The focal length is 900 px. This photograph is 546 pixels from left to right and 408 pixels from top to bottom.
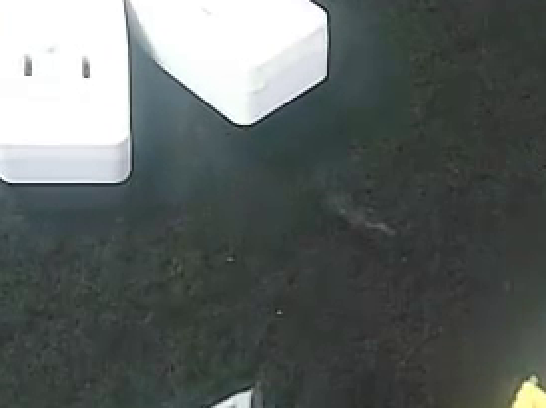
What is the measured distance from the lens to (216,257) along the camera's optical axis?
0.708ft

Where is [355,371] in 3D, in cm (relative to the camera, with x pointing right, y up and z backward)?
(1.9, -3.8, -20.2)

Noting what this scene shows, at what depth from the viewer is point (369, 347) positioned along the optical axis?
20.6 centimetres

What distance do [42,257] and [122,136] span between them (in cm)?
3.3

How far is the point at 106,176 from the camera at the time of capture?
0.708 feet

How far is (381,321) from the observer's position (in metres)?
0.210

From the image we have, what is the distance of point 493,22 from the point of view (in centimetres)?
26.9

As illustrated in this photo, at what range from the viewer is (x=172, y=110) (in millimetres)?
239

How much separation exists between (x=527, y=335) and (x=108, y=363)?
9.7cm

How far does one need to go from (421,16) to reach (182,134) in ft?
0.270

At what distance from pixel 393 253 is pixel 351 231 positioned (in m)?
0.012

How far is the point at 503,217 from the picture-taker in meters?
0.229

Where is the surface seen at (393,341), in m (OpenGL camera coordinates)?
(0.028, -0.032, -0.207)

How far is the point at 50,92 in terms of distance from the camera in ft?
0.702

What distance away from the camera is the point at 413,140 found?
0.791 feet

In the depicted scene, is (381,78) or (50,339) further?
(381,78)

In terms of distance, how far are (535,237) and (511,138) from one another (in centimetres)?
3.2

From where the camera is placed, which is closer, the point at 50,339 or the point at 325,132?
the point at 50,339

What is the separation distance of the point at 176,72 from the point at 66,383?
0.080m

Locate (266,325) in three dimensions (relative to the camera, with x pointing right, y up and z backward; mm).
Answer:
(-2, -28, -207)
